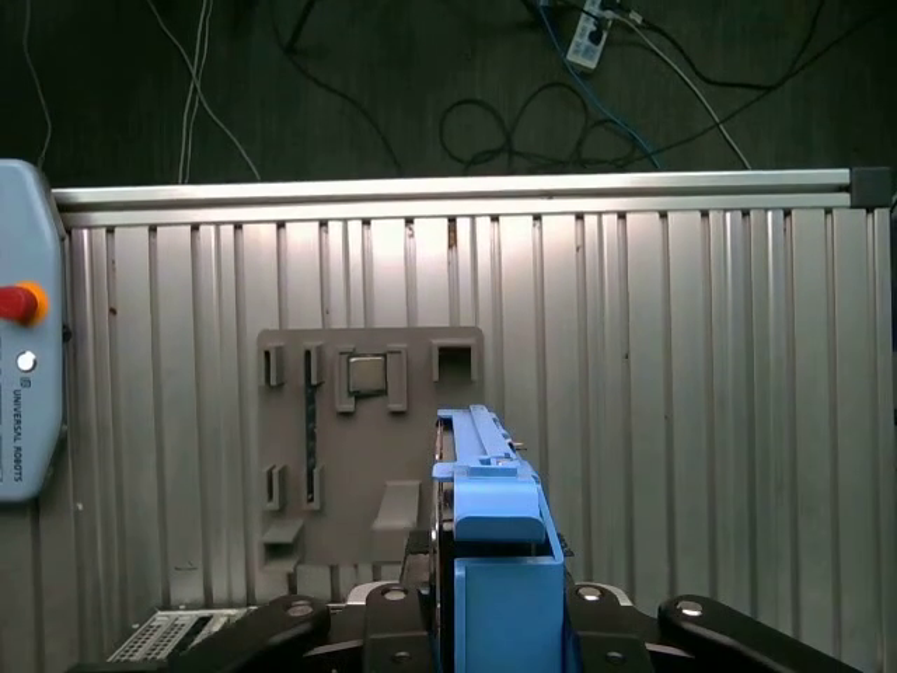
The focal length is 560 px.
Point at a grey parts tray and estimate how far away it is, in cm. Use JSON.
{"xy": [351, 398], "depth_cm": 50.5}
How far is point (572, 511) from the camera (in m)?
0.52
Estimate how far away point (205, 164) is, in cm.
135.9
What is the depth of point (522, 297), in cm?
52.3
